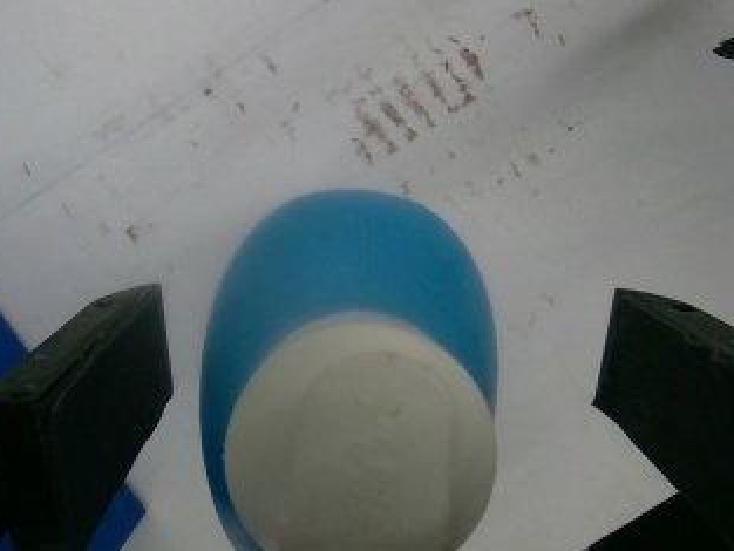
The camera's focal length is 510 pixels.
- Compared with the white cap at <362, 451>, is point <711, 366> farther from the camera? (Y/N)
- Y
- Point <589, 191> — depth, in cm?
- 25.3 centimeters, roughly.
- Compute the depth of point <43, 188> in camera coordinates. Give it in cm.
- It's 23.1 centimeters away.
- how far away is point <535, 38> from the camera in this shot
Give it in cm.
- Estimated at 24.5 centimeters.
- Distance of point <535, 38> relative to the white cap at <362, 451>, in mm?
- 246 millimeters or so.
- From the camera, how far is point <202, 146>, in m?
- Around 0.236 meters.
